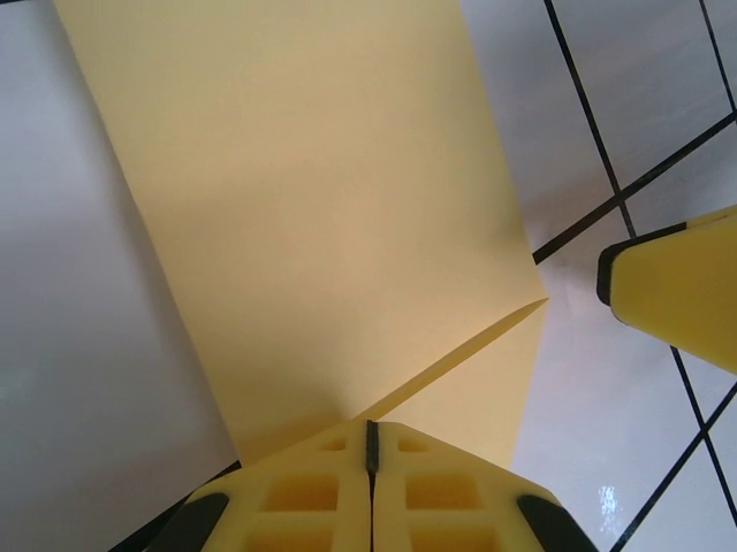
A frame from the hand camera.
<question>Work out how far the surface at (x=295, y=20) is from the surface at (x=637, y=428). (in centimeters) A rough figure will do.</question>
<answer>17</answer>
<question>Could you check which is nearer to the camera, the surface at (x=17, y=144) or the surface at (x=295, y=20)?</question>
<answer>surface at (x=17, y=144)</answer>
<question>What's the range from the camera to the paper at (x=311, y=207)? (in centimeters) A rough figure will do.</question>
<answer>11</answer>
